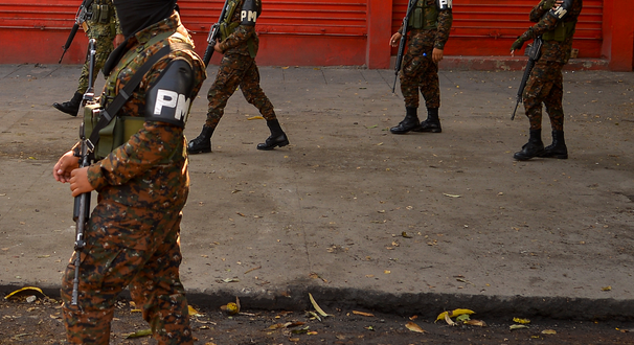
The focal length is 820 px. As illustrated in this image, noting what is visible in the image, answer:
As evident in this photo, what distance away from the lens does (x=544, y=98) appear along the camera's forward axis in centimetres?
779

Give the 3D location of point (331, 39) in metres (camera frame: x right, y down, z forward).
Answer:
(0.24, -2.29, 14.14)

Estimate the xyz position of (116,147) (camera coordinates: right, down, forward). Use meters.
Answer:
(-0.78, -0.10, 3.17)

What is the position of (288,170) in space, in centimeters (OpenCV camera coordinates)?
(-25, -1, 727)

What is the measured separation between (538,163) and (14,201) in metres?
4.62

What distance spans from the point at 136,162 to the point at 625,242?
12.2 ft

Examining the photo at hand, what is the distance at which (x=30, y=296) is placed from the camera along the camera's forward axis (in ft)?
15.0

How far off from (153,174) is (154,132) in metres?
0.20

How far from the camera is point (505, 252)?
5298 millimetres

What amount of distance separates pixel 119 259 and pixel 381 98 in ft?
27.5

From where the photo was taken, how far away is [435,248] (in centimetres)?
534

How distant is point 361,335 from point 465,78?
9.28 m

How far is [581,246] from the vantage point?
5.44 m

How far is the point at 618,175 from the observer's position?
730 cm

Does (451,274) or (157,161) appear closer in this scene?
(157,161)

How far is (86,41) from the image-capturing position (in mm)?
13624

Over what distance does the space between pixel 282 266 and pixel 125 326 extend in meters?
1.11

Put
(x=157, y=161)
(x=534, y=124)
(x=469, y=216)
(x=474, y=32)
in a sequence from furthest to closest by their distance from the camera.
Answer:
(x=474, y=32) > (x=534, y=124) > (x=469, y=216) > (x=157, y=161)

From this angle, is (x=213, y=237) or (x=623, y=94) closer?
(x=213, y=237)

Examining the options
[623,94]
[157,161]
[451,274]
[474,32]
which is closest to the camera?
[157,161]

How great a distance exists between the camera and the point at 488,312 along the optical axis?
458cm

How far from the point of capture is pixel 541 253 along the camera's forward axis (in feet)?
17.3

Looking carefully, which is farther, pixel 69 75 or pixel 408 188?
pixel 69 75
